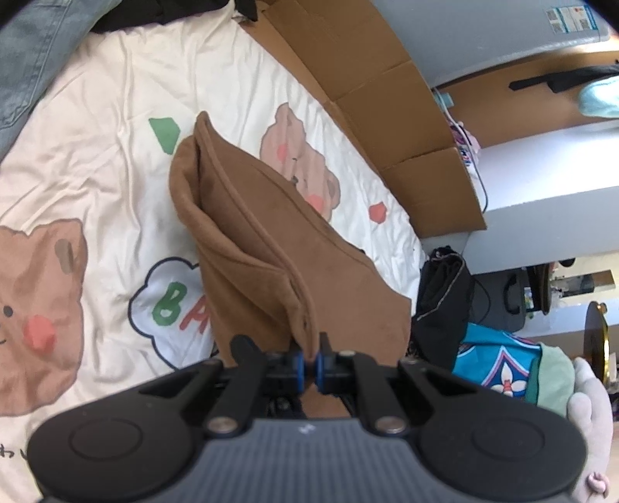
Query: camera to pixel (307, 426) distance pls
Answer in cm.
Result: Pixel (307, 426) sits 6.1 centimetres from the camera.
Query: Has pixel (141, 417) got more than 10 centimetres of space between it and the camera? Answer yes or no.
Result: no
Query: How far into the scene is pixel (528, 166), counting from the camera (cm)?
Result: Seen from the camera, pixel (528, 166) lies at a depth of 57.6 centimetres.
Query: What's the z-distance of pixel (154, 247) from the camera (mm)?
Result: In this image, the depth of pixel (154, 247) is roughly 256 millimetres.
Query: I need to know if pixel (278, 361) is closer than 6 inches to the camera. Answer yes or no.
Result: yes
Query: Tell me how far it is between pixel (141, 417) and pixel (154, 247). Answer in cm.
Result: The segment joining pixel (141, 417) and pixel (154, 247) has a length of 23.4 centimetres.
